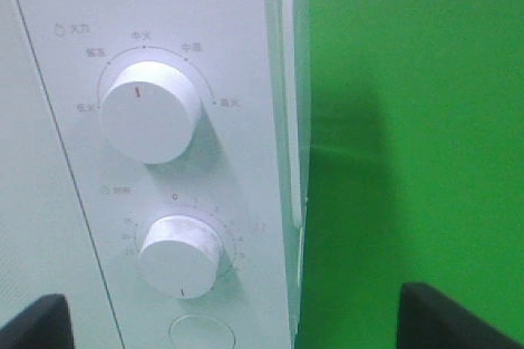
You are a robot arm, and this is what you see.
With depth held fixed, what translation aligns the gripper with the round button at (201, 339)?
1.0 centimeters left, 10.7 centimeters down.
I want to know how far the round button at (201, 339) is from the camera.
28.9 centimeters.
